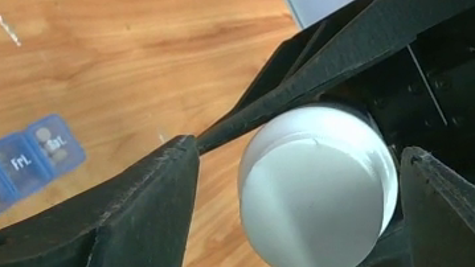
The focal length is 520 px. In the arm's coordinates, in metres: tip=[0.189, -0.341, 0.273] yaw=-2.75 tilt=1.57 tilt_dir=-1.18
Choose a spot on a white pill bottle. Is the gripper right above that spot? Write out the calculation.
White pill bottle: at (316, 169)
Spot straight below the gripper: (298, 156)
Error right in the image ≈ -0.002 m
Error up in the image ≈ -0.010 m
Image right, in the arm's axes = (cos(yaw), sin(yaw)) = (cos(-2.75), sin(-2.75)) = (-0.924, -0.382)
Image up, in the arm's axes = (-sin(yaw), cos(yaw)) = (0.382, -0.924)
Move = error right × image right + error up × image up = -0.002 × (-0.924, -0.382) + (-0.010) × (0.382, -0.924) = (-0.002, 0.010) m
Target = tip + move = (0.189, -0.341) + (-0.002, 0.010) = (0.187, -0.331) m
Distance to move = √((-0.002)² + 0.010²) = 0.010 m
Lined up (within 0.02 m)? 0.010 < 0.02, so yes
